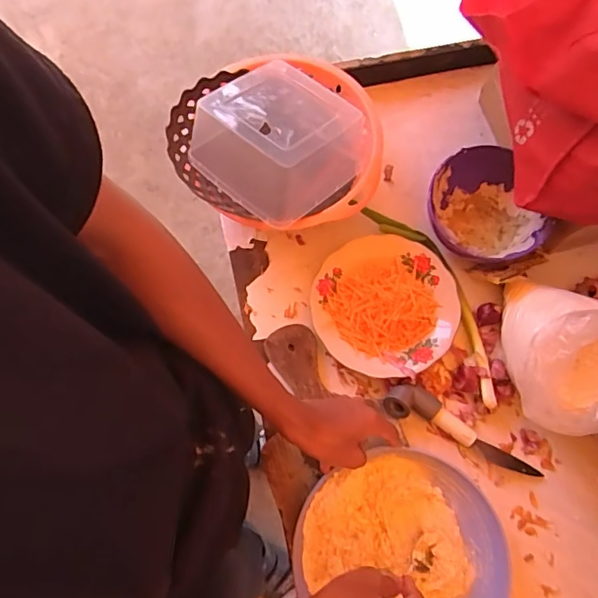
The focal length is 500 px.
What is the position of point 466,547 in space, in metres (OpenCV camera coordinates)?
(0.185, 0.274, 0.550)

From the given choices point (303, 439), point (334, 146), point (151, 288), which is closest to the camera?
point (151, 288)

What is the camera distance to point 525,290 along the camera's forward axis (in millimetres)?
605

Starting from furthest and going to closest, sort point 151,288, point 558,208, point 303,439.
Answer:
1. point 558,208
2. point 303,439
3. point 151,288

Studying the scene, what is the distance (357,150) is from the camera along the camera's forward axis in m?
0.647

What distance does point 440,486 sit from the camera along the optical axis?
0.568 meters

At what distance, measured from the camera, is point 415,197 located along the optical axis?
695 millimetres

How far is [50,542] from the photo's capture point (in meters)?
0.236

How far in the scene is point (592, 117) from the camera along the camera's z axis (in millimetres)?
462

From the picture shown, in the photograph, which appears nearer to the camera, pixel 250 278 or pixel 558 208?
pixel 558 208

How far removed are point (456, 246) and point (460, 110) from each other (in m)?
0.260

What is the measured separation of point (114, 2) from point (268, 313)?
157.3 cm

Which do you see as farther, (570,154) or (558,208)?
(558,208)

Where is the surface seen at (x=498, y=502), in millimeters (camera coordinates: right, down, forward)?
(233, 238, 583)

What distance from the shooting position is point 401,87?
743 millimetres

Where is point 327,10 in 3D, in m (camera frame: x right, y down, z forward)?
(0.098, -0.993, 1.716)

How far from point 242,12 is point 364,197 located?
1426 mm

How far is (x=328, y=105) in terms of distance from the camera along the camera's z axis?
0.584 metres

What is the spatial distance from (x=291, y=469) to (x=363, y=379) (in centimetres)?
13.9

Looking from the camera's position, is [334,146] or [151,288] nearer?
[151,288]

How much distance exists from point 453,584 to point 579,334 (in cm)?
29.4

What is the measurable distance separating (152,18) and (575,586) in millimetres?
1824

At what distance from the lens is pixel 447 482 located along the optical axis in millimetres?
567
